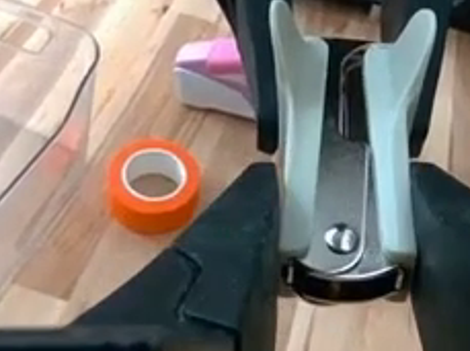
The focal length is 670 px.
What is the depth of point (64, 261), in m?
0.411
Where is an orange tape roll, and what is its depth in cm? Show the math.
Location: (154, 171)
Endpoints: (107, 186), (200, 186)
Apparent span = 200 - 107 = 93 px
True span ≈ 5.9 cm
Distance from the camera = focal length * true span / apparent span = 670 * 5.9 / 93 = 42.5 cm
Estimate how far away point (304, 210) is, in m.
0.101
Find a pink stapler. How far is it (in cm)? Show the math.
Location: (208, 76)
Endpoints: (203, 42), (216, 109)
Apparent span = sqrt((216 - 203)^2 + (109 - 42)^2) = 68 px
True span ≈ 5.2 cm
Distance from the camera = focal length * true span / apparent span = 670 * 5.2 / 68 = 51.2 cm
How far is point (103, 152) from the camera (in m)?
0.477
